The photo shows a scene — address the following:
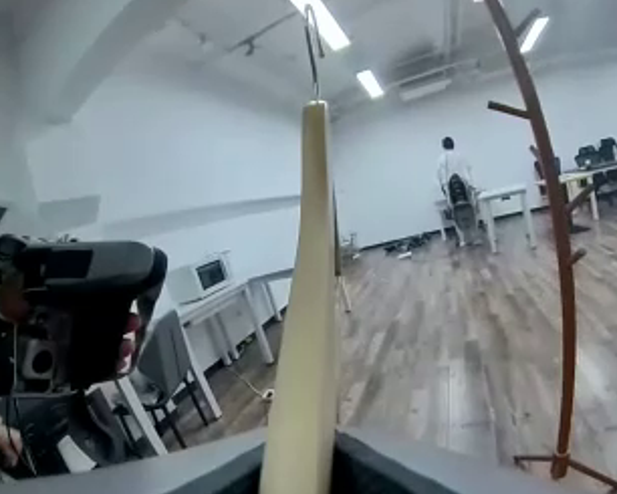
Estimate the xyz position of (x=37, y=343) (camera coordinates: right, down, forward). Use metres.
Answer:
(-0.207, 0.069, 0.181)

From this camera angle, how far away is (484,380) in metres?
1.365

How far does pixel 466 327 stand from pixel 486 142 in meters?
4.551

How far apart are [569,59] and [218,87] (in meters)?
6.176

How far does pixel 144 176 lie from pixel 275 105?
2.908 m

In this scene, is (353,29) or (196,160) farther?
(353,29)

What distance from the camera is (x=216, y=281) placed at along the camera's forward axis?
217.6 cm

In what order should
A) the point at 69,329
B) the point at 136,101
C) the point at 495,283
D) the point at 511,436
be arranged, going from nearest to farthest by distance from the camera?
the point at 69,329
the point at 511,436
the point at 136,101
the point at 495,283

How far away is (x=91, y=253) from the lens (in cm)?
19.1

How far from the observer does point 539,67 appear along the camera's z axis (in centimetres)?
445.4

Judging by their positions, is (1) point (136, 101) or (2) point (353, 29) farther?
(2) point (353, 29)

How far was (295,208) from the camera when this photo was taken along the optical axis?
437.4 cm

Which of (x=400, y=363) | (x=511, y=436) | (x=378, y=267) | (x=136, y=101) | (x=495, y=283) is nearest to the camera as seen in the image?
(x=511, y=436)

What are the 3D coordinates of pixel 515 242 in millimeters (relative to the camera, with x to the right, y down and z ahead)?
(2775, -93, 3631)

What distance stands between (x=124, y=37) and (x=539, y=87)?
6.450 m

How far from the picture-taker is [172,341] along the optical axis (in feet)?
4.877

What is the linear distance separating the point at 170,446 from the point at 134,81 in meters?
2.648

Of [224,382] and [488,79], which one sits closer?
[224,382]

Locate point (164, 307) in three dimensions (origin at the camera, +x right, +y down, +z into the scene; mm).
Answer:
(-1016, 414, 2003)

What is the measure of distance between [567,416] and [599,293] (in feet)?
5.938

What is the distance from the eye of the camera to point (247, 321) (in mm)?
2969

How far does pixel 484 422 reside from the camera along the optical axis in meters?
1.087

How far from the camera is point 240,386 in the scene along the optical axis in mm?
2146
